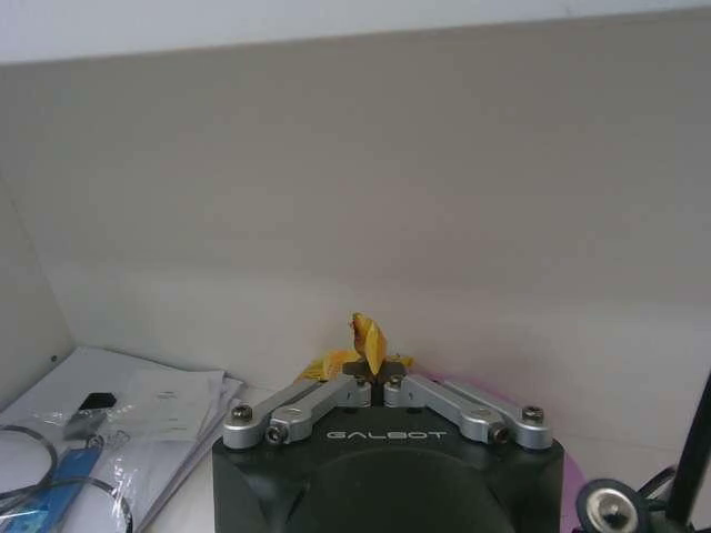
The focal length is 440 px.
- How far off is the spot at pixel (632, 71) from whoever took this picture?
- Close to 264 mm.
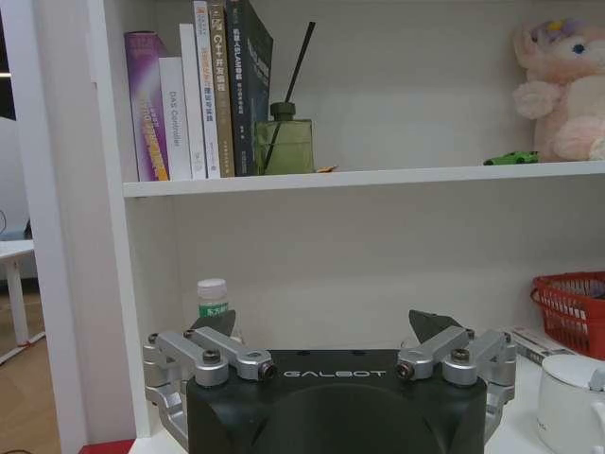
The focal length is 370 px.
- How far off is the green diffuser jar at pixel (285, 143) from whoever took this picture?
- Close to 596 mm.
